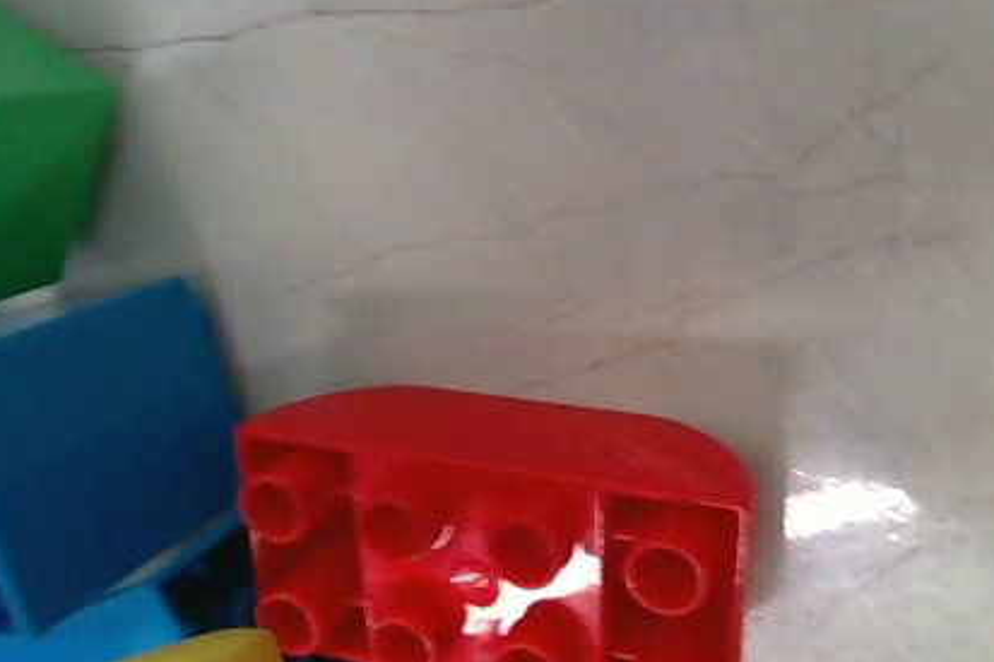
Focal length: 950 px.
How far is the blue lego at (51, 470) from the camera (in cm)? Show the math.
True size ≈ 3.4 cm
Opposite edges: (42, 320), (61, 620)
Size in pixels = √((61 − 42)² + (620 − 320)²) = 301 px
Depth = focal length × true size / size in pixels = 950 × 3.4 / 301 = 10.7 cm
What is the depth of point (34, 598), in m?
0.102
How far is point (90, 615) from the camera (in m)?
0.116
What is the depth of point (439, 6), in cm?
11.1
